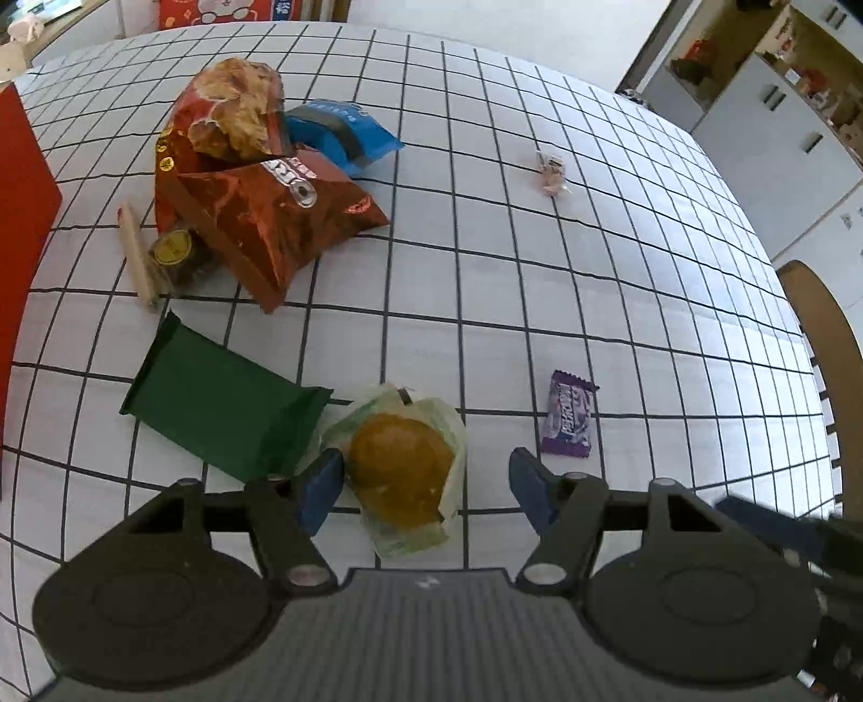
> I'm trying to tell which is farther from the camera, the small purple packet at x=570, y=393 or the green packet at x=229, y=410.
small purple packet
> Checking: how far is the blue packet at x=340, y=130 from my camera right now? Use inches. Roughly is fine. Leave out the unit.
8
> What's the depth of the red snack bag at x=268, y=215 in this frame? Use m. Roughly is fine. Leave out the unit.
0.14
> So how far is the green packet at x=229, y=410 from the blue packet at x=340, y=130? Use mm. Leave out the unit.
159
